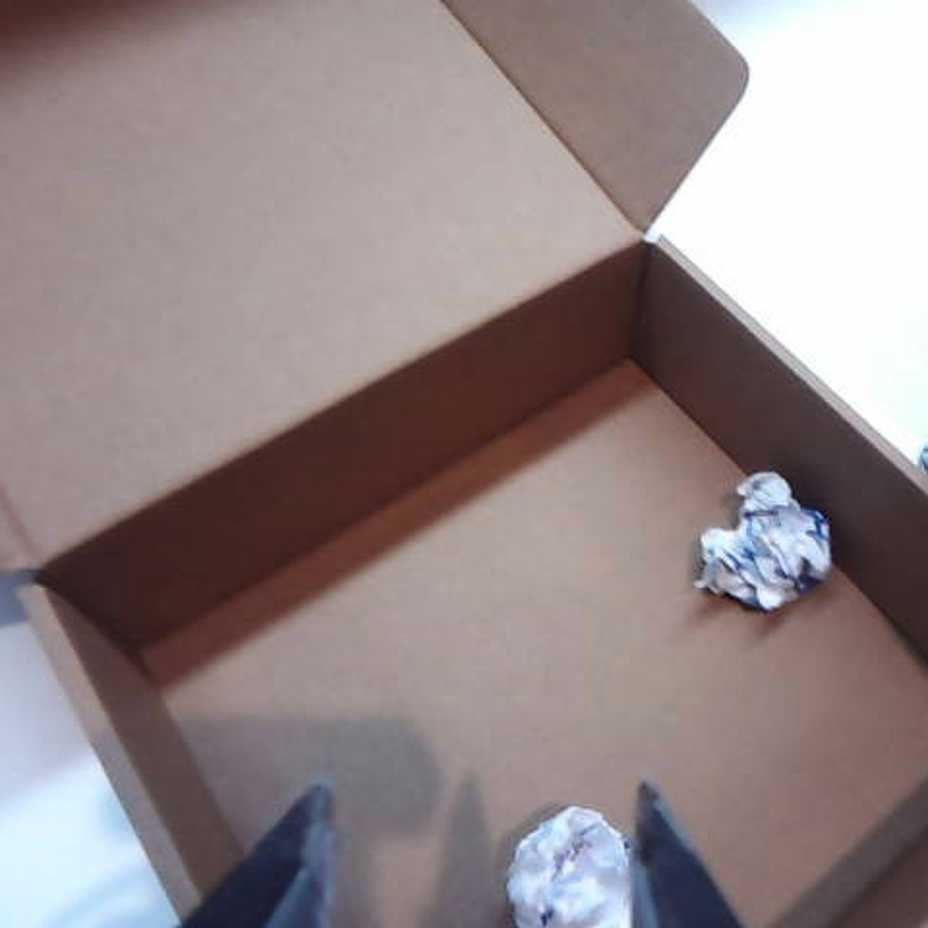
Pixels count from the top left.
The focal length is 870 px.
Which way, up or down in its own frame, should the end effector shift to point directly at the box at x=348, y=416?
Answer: Shift down.
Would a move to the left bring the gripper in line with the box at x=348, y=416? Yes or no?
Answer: Yes.
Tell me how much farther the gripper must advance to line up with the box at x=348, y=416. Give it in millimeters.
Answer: Something like 159 millimetres.
